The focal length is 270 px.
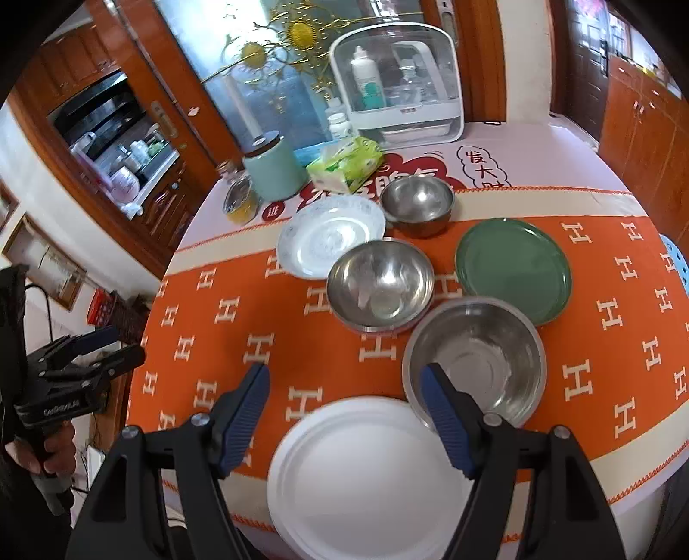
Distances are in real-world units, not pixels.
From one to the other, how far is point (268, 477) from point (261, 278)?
0.310 metres

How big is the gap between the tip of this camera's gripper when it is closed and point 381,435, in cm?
17.5

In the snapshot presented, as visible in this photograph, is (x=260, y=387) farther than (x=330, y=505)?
No

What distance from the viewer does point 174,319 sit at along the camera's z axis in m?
0.452

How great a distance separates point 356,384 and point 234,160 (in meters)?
0.743

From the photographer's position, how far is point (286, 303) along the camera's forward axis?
390 mm

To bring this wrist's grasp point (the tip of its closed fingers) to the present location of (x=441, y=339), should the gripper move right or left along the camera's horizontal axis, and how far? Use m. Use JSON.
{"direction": "right", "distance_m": 0.103}

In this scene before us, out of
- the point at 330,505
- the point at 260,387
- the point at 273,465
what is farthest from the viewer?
the point at 273,465

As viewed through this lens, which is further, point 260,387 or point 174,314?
point 174,314

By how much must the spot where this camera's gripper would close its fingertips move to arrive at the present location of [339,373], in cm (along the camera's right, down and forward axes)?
(-0.9, 5.7, 18.3)

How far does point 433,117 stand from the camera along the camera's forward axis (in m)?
0.432

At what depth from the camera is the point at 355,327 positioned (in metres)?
0.265

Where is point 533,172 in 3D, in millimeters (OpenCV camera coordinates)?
(380, -250, 387)

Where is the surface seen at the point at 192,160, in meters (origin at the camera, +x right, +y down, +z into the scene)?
(-0.518, -0.462, 0.691)

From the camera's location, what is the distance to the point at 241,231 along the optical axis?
52.1 cm

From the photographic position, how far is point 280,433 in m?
0.290

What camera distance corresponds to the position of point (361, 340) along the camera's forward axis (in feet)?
1.073

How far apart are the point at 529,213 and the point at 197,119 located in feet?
2.797

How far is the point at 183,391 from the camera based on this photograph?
1.180ft

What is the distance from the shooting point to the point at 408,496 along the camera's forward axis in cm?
21.5

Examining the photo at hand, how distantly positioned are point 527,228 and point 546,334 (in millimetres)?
162

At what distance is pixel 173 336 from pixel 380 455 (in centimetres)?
42.5

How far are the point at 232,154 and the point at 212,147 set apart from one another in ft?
0.241

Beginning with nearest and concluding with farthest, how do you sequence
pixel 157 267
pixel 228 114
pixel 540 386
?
pixel 540 386 < pixel 228 114 < pixel 157 267

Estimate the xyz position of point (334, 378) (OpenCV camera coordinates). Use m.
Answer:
(-0.013, 0.099, 0.310)

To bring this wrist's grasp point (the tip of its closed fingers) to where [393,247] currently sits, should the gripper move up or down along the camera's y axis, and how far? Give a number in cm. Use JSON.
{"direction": "up", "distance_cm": 9.5}

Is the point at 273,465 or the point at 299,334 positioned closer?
the point at 273,465
